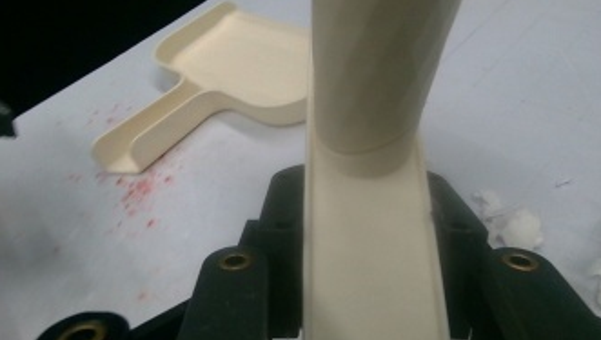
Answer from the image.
Quick one: depth of the point at (589,293)?
1) 90 mm
2) 141 mm
3) 57 mm
=> 2
Find the distance between the point at (242,260) and the camera.
1) 32 mm
2) 111 mm
3) 49 mm
4) 74 mm
=> 4
Estimate the distance that separates the point at (583,304) and the point at (189,291).
1) 86 mm
2) 22 mm
3) 168 mm
4) 44 mm
=> 3
Nearer to camera: the point at (68,155), or the point at (449,288)?
1) the point at (449,288)
2) the point at (68,155)
=> 1
